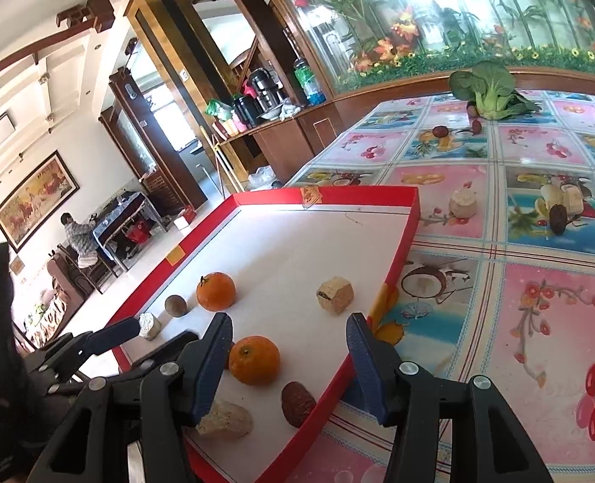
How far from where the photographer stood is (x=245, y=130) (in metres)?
1.674

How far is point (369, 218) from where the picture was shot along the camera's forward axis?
242mm

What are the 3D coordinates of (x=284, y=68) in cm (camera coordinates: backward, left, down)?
(-132.7, 6.9, -105.1)

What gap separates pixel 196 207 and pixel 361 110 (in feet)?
9.346

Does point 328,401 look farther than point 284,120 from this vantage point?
No

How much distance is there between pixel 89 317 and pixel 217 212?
3.345m

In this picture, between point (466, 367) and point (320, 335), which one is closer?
point (466, 367)

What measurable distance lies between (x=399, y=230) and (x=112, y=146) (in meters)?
5.245

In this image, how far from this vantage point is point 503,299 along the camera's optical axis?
0.122 metres

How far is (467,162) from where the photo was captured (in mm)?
249

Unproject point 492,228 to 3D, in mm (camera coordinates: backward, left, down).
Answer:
(-167, -157, -12)

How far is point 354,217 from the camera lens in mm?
253

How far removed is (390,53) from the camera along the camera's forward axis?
0.985 meters

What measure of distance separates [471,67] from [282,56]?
42.24 inches

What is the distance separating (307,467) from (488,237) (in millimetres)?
199

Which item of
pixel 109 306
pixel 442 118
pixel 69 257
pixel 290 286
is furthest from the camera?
pixel 69 257

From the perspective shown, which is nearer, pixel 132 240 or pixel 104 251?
pixel 104 251

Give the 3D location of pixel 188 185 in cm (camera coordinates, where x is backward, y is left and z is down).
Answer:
(-338.8, 153.2, -79.9)

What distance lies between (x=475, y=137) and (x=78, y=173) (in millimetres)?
5247

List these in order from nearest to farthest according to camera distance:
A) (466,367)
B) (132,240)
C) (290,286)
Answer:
(466,367) → (290,286) → (132,240)

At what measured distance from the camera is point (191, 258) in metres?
0.317

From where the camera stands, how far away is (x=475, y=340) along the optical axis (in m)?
0.114

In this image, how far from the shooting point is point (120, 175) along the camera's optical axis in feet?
12.762
